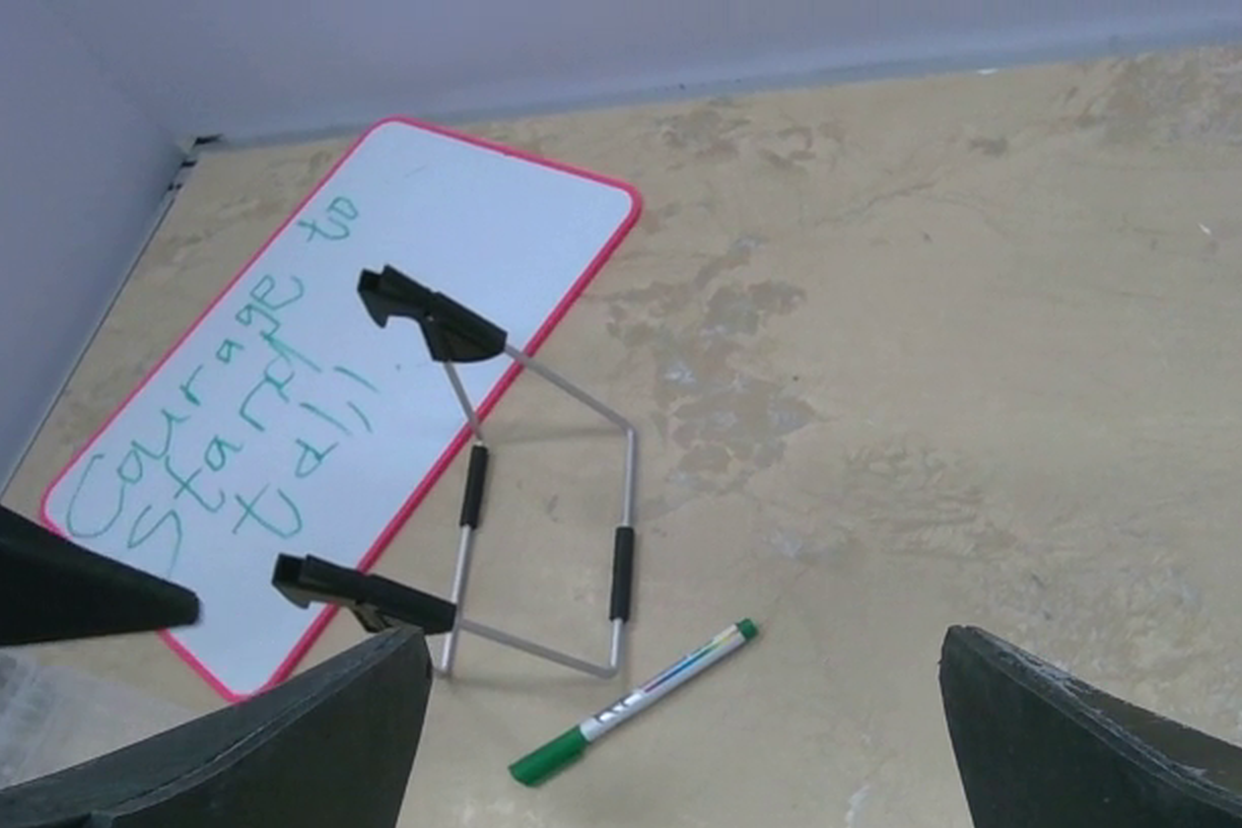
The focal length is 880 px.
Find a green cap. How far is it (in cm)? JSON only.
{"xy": [538, 766], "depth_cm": 43.5}
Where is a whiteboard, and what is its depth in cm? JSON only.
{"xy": [277, 447], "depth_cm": 60.0}
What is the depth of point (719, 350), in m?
0.528
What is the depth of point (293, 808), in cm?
9.1
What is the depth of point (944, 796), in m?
0.123
